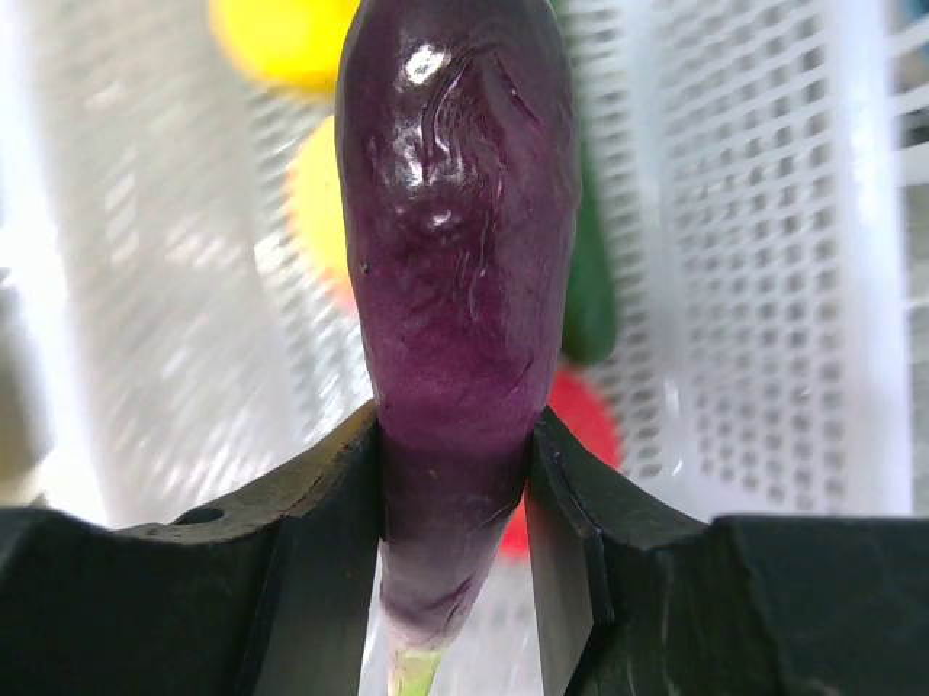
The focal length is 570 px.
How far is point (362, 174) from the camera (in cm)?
8.9
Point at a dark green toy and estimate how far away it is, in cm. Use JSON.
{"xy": [590, 297], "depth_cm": 23.2}
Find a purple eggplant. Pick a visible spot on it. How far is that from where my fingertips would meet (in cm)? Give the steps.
Where the fingertips would meet: at (455, 415), depth ≈ 14.9 cm
Purple eggplant: at (450, 263), depth ≈ 9.2 cm
Ahead = object depth − fingertip depth = 9.2 − 14.9 = -5.7 cm
Right of the fingertips ≈ 0.1 cm
Down from the fingertips ≈ -3.2 cm
Straight-line distance = √(ahead² + right² + down²) = √((-5.7)² + 0.1² + (-3.2)²) = 6.5 cm
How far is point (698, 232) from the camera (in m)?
0.243
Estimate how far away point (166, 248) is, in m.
0.268
